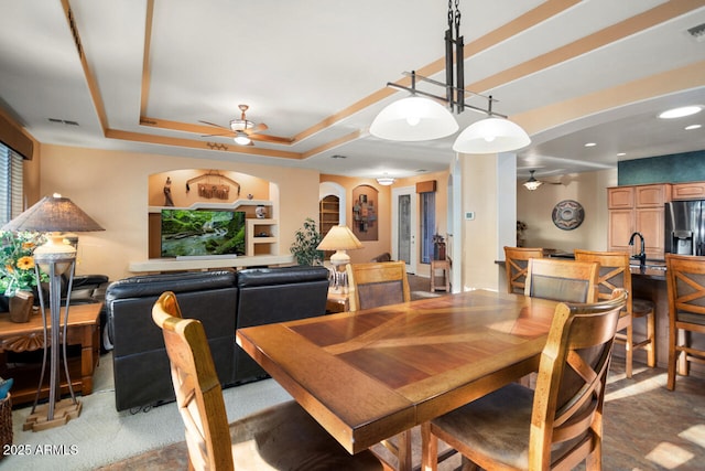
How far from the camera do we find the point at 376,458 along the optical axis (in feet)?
3.40

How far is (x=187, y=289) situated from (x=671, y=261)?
3230 mm

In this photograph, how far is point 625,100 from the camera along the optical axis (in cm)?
290

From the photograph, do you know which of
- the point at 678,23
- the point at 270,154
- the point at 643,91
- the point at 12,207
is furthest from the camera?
the point at 270,154

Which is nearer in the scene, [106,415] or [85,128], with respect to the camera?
[106,415]

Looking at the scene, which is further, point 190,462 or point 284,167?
point 284,167

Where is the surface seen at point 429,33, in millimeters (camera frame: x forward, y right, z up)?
(2422, 540, 1422)

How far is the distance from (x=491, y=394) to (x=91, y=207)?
574 cm

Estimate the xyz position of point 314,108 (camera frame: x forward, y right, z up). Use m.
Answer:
(3.94, -0.44, 1.46)

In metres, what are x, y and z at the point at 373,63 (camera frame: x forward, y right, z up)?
(2.86, 0.18, 1.43)

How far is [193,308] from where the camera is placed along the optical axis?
215 cm

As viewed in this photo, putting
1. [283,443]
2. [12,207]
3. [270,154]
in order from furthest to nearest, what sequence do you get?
[270,154] → [12,207] → [283,443]

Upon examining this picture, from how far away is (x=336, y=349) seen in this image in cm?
120

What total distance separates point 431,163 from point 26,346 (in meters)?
5.91

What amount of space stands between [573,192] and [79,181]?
9071 millimetres

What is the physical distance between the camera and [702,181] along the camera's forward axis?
529 cm

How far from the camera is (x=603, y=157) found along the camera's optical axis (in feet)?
19.4

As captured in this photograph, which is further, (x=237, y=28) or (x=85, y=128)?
(x=85, y=128)

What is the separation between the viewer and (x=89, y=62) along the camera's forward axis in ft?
8.55

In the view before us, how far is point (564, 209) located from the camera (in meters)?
7.55

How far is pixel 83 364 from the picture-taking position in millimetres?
2398

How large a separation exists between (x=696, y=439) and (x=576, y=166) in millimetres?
5808

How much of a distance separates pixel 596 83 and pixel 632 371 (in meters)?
2.37
